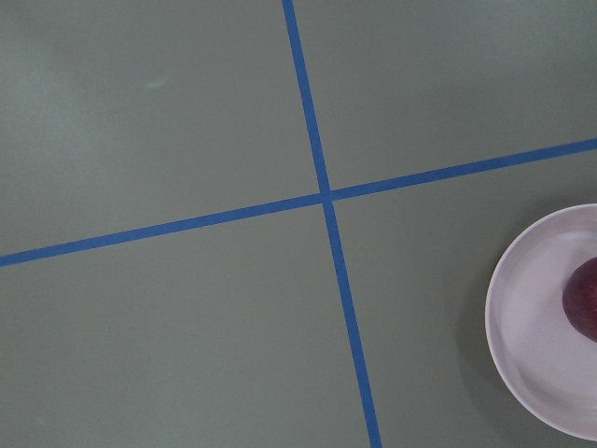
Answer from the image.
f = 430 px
Query: how far away is the surface at (395,103) from the camera in this shot
Result: about 41.7 cm
Query: How much distance lies between the surface at (84,312) and the surface at (465,85), point to point?
Result: about 42.6 cm
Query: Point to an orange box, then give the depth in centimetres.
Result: not found
Query: Where in the image can you see a plate?
Result: (527,322)
